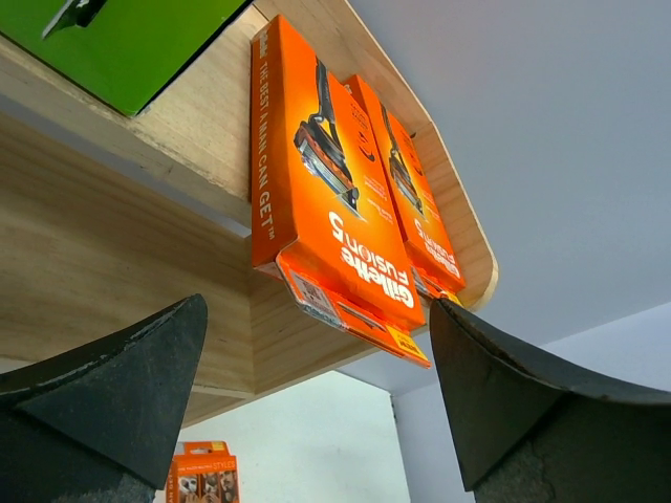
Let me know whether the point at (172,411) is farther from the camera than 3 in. yes
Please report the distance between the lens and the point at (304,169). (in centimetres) 18.6 cm
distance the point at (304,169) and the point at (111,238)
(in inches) 10.3 in
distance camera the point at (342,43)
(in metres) 0.327 m
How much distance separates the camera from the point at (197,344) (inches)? 5.5 in
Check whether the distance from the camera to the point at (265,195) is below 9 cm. no
